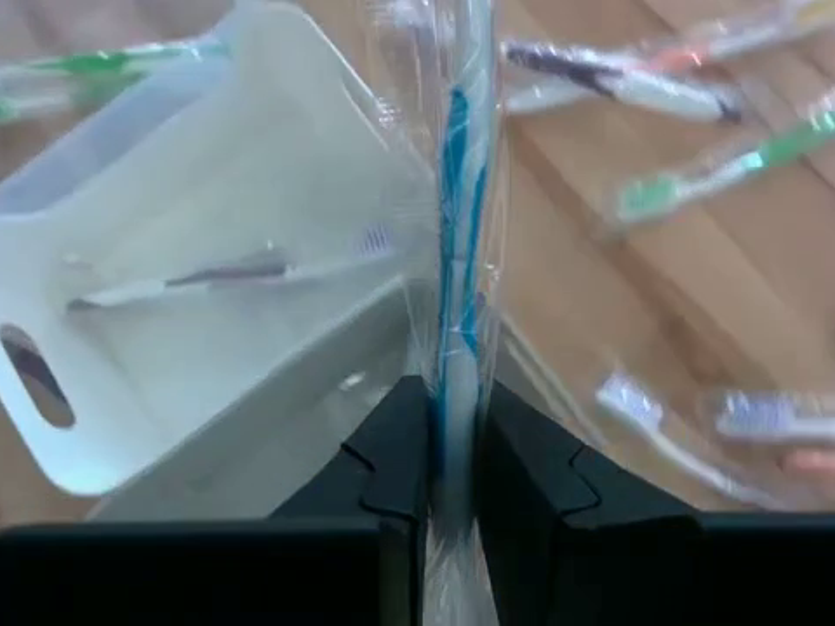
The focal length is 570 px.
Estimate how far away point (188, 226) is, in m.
0.314
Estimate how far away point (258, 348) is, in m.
0.296
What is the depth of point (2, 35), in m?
0.343
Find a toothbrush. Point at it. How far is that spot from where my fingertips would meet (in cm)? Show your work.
Where the fingertips would meet: pixel (459, 403), depth ≈ 10.9 cm
Toothbrush: pixel (609, 75), depth ≈ 29.3 cm
Forward = object depth - fingertip depth = 29.3 - 10.9 = 18.4 cm
Right of the fingertips ≈ 9.6 cm
Down from the fingertips ≈ -13.9 cm
Distance = √(forward² + right² + down²) = √(18.4² + 9.6² + (-13.9)²) = 25.0 cm
